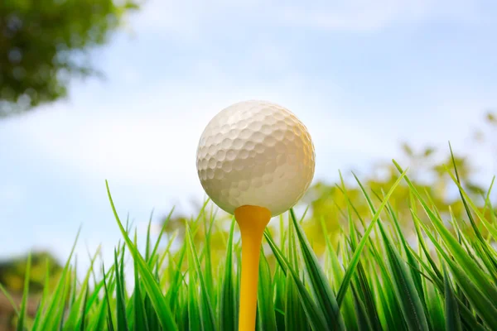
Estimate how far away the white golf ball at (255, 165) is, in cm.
25.9
